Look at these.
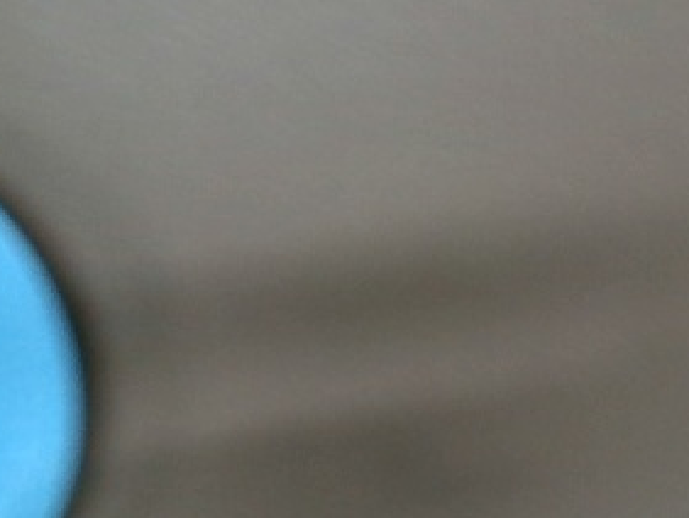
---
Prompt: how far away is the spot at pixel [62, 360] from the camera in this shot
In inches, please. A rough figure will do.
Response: 12

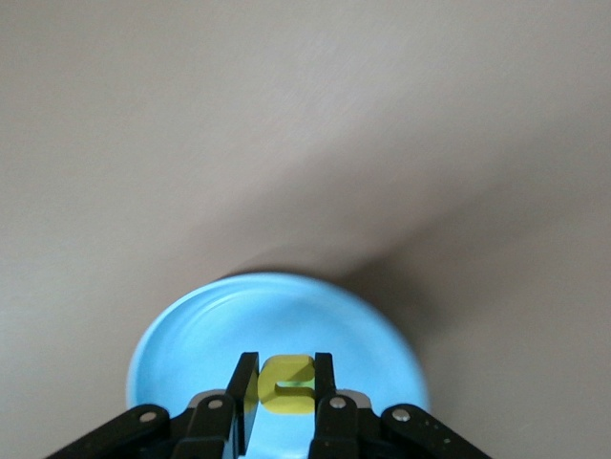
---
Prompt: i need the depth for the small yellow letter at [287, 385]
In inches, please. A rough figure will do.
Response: 6

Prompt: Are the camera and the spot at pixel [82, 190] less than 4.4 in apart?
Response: No

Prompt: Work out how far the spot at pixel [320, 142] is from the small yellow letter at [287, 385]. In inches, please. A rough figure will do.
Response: 5

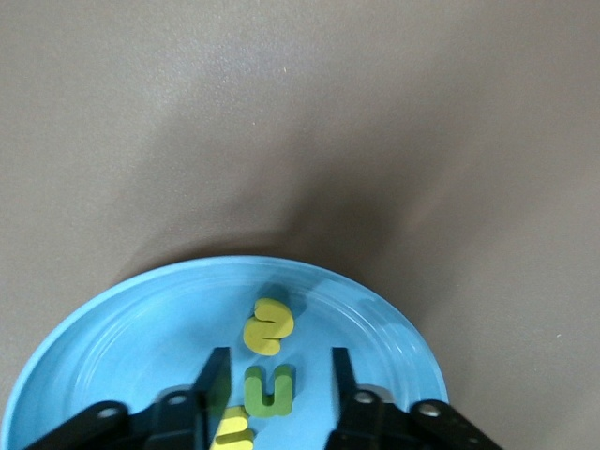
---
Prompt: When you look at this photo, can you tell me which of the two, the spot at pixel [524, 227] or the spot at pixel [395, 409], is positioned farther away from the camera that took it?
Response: spot at pixel [524, 227]

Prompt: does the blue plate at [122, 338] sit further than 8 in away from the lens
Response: No

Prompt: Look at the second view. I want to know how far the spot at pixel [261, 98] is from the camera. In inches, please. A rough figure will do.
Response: 9

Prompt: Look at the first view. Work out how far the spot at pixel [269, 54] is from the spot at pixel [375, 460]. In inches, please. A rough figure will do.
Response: 6

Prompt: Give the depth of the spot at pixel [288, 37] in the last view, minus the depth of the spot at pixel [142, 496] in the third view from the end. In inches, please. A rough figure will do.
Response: -8

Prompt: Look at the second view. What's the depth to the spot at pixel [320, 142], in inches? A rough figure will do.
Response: 9

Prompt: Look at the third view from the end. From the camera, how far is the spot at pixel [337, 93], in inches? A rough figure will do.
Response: 12

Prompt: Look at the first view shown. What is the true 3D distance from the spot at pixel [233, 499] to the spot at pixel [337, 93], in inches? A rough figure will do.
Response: 6

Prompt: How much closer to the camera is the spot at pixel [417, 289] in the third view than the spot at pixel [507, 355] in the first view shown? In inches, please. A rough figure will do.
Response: 6

